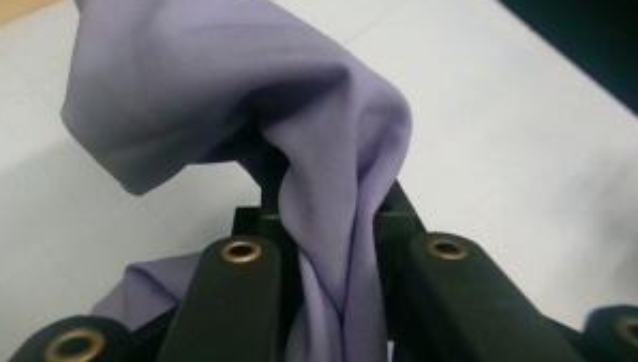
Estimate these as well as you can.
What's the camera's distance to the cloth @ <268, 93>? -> approx. 9.7 centimetres
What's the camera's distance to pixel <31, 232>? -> approx. 25.4 centimetres
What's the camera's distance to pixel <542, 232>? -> approx. 36.7 centimetres
